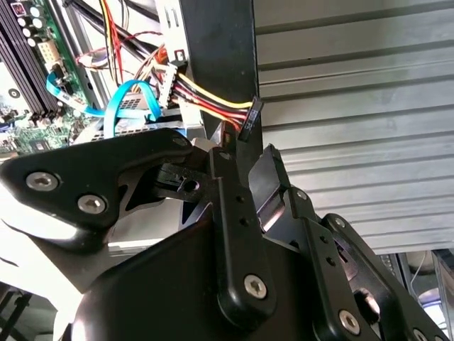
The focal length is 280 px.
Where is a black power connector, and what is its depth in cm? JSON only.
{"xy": [250, 118], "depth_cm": 14.4}
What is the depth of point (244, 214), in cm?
8.5
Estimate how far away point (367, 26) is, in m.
0.298
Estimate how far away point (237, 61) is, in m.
0.150
